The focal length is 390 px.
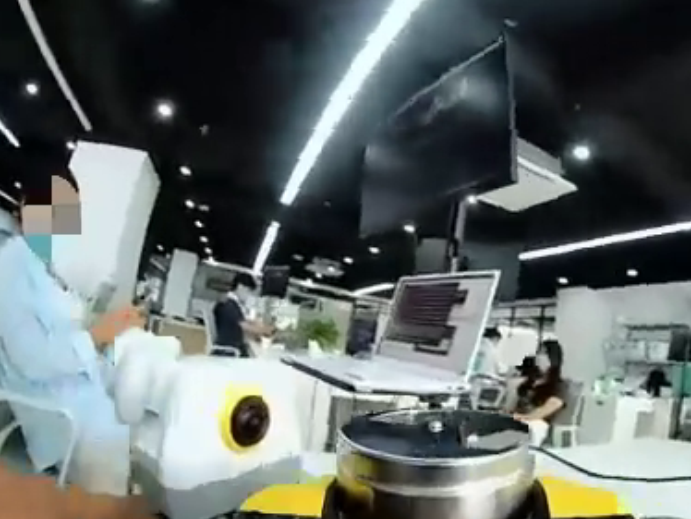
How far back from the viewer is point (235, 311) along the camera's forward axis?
11.897 ft

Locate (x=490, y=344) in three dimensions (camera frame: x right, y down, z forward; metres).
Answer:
(1.610, 0.948, 4.076)

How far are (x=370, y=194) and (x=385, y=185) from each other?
0.304 ft

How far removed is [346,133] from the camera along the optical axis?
3.89 meters

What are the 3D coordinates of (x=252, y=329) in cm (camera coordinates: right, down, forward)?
(-84.9, 59.9, 338.9)

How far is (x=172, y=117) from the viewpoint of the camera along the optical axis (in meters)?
4.03

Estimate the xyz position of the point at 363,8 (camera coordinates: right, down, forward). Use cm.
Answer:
(1.4, -172.5, 228.2)

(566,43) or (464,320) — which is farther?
(566,43)

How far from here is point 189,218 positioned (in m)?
6.55

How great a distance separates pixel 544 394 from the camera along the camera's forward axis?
7.094ft

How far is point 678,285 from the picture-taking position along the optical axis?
3881 mm

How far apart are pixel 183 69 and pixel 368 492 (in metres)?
4.04

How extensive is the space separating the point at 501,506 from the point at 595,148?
12.073 feet

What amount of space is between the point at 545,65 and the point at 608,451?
2.60m

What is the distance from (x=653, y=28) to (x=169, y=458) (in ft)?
9.23

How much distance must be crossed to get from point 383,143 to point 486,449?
109.5cm

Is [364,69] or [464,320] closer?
[464,320]

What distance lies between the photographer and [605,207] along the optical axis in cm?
362.4

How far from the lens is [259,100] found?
3.56 metres

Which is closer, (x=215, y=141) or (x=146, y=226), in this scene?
(x=215, y=141)

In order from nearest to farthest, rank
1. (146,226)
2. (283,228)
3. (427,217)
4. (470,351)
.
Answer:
(470,351), (427,217), (146,226), (283,228)

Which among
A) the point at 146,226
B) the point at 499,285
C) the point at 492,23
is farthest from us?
the point at 146,226

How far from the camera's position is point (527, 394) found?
226.8 cm
